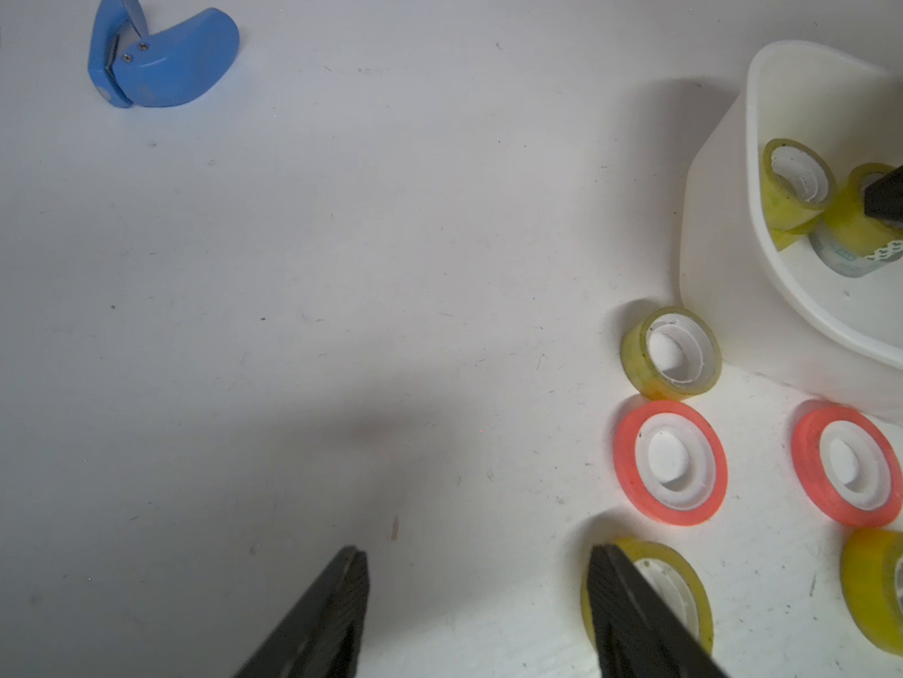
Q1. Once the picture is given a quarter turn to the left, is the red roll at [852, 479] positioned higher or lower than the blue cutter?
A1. higher

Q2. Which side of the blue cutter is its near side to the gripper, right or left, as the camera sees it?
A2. right

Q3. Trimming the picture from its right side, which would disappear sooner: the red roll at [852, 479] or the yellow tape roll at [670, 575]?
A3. the red roll

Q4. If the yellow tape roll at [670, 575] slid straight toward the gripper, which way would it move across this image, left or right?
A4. left

